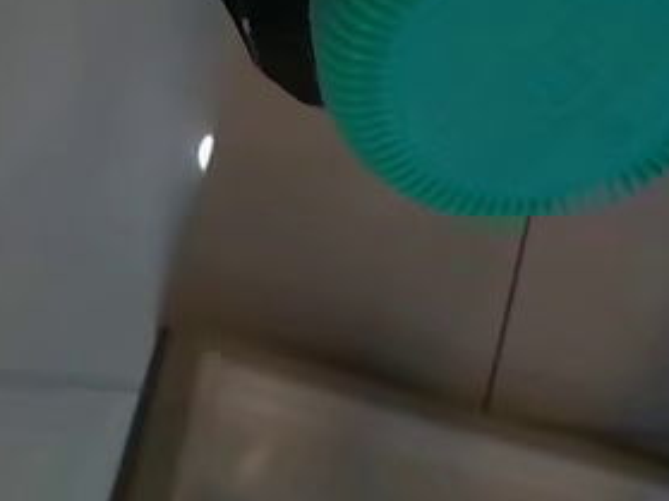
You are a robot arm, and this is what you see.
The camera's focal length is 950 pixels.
Prompt: Tell me the distance from the viewpoint to point 327,1. (in inches) Answer in a sentence.
Response: The z-distance from the camera to point 327,1 is 2.6 inches.

Prompt: When you look at this picture and think about how far things are from the camera, which would you say is nearer, point 396,284 or point 145,480? Answer in a sentence.
Response: In this photo, of point 396,284 and point 145,480, the one closer to the camera is point 145,480.

Prompt: Tell which is farther away: point 296,375 or point 473,97. Answer in a sentence.
Response: Comparing how far point 296,375 and point 473,97 are from the camera, the farther is point 296,375.

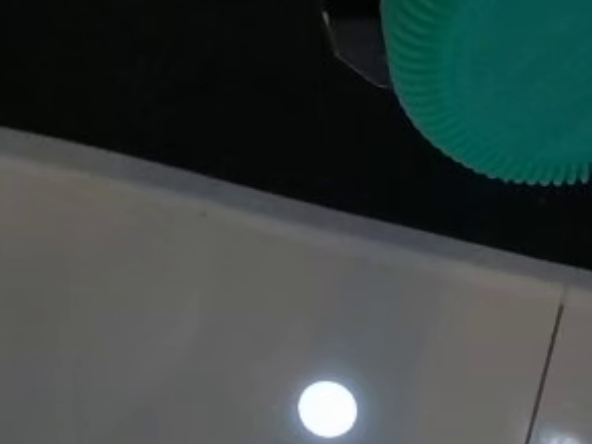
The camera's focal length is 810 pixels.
Prompt: Tell me the distance from the viewpoint to the bottle near 574,5. (in inches) Answer in a sentence.
Response: The z-distance from the camera to the bottle near 574,5 is 2.4 inches.

Prompt: Tell which is farther away: point 445,86 or point 41,173. Answer in a sentence.
Response: Comparing how far point 445,86 and point 41,173 are from the camera, the farther is point 41,173.

